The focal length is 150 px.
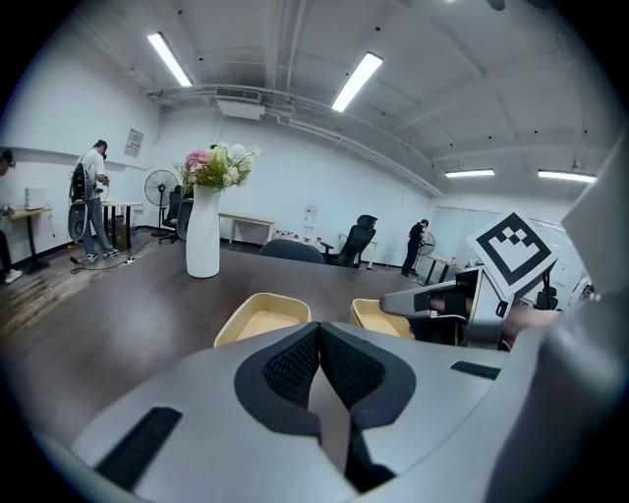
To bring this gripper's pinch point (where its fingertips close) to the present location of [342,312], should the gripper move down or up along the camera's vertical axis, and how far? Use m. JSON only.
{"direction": "down", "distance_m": 0.100}

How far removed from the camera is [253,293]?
0.337 m

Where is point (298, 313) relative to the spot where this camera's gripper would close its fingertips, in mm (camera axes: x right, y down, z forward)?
(-41, 70, 164)

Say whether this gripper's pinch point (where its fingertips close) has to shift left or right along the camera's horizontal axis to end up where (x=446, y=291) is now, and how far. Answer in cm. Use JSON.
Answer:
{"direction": "right", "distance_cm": 12.0}

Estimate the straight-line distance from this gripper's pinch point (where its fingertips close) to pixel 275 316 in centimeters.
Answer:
19.8

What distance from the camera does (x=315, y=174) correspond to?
3.014 m

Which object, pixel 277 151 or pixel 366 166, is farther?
pixel 366 166

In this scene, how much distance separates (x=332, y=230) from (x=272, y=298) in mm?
3176

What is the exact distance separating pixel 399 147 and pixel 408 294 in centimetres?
454.0

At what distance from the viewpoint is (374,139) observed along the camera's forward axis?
9.647ft

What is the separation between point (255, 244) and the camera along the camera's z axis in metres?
3.116

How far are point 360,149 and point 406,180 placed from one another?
1.823m

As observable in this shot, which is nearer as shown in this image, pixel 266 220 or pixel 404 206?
pixel 266 220

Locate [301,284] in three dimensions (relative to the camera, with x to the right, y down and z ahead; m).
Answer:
(-0.043, 0.104, 0.442)

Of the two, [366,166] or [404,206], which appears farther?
[404,206]

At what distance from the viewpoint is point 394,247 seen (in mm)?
3968

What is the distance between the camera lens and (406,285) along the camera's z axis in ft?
2.103

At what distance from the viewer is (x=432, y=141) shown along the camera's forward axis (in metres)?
2.590

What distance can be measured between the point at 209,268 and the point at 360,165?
377.8 cm

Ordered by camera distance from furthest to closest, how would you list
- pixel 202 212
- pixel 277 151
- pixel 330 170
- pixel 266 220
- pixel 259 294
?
pixel 330 170
pixel 277 151
pixel 266 220
pixel 202 212
pixel 259 294

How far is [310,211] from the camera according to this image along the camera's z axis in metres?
3.152

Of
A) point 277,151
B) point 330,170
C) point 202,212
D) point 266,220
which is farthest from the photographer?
point 330,170

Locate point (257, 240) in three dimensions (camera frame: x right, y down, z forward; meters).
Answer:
(-1.252, -0.221, 3.114)

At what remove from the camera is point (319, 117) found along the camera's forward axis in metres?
2.532

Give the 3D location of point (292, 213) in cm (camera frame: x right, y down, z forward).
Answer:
(-48.9, -77.8, 307.7)

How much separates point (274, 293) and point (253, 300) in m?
0.112

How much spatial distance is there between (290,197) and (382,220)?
7.919 feet
